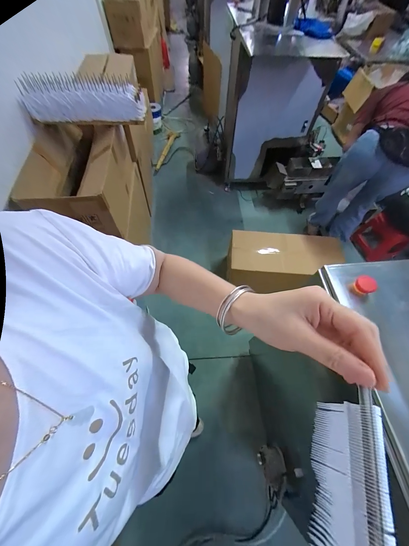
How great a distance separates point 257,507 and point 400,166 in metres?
1.78

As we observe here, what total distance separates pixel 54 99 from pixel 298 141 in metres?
1.54

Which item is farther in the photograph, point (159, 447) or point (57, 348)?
point (159, 447)

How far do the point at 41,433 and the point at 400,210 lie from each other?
2129 millimetres

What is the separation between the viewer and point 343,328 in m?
0.17

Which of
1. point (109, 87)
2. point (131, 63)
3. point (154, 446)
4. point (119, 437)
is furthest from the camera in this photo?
point (131, 63)

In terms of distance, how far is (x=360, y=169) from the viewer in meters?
1.14

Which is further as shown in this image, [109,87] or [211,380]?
[211,380]

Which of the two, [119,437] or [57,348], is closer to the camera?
[57,348]

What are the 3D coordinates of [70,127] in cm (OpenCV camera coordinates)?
(-68.1, -74.0, 105.8)

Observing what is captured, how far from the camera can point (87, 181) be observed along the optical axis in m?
1.09

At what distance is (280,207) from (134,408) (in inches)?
74.42

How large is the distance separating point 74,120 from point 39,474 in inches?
46.37

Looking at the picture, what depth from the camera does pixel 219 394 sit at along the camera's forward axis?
1.35 meters

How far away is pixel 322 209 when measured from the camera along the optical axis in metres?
1.55

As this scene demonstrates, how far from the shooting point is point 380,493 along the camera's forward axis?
134 mm

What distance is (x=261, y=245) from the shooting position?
1.52 m

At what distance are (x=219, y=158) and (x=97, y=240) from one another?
1841mm

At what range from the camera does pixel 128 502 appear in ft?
0.80

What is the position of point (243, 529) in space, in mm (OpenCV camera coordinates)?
(173, 1128, 918)

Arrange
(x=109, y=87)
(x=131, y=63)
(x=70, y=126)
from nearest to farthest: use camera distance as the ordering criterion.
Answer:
(x=109, y=87)
(x=70, y=126)
(x=131, y=63)

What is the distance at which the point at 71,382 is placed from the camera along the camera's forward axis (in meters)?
0.19

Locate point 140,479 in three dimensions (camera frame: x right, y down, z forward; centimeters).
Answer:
(-8.3, 26.5, 26.8)
